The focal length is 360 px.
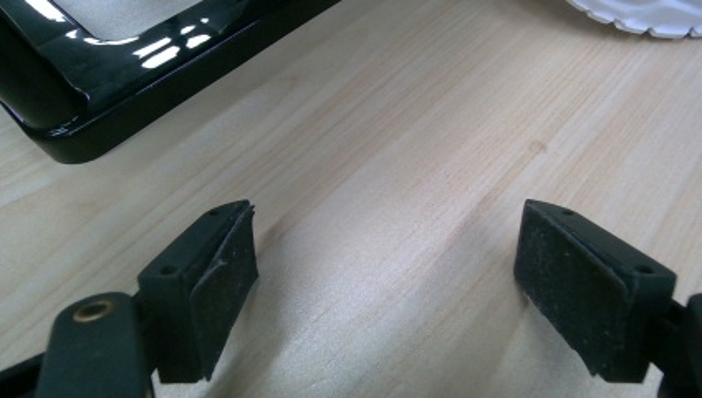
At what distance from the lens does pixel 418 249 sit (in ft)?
0.356

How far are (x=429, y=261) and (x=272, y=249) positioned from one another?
0.047m

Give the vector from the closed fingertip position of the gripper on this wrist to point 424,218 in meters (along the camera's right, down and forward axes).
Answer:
(0.014, -0.002, 0.000)

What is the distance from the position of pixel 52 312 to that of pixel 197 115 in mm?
76

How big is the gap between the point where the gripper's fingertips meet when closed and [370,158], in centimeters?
2.5

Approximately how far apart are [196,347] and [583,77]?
0.164m

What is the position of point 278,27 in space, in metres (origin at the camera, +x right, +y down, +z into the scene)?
(-0.031, -0.072, 0.151)

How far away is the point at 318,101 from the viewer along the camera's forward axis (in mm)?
137

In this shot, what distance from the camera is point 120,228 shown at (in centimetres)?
11.1

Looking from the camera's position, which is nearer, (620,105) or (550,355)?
(550,355)

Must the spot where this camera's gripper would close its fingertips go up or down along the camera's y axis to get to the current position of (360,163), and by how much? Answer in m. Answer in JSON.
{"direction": "up", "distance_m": 0.020}

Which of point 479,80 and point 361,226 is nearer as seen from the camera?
point 361,226

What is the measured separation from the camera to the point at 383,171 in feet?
0.400

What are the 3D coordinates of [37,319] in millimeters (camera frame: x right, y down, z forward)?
(-86, 33, 98)

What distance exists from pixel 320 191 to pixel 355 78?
0.174 feet

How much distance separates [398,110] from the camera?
0.445 ft

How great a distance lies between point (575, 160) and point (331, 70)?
96mm

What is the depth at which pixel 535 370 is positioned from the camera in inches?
3.59

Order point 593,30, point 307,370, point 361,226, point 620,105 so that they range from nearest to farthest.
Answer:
1. point 307,370
2. point 361,226
3. point 620,105
4. point 593,30

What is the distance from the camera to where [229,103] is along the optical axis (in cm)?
13.6

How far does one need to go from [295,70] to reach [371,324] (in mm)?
102

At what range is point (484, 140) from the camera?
12.9cm

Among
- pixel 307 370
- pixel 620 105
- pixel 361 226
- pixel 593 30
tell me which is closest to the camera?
pixel 307 370

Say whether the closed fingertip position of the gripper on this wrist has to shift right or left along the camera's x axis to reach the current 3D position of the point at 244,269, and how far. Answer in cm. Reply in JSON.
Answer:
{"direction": "left", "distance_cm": 3.4}

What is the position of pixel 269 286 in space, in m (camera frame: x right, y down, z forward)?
(-0.024, 0.025, 0.103)

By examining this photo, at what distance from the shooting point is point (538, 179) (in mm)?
120
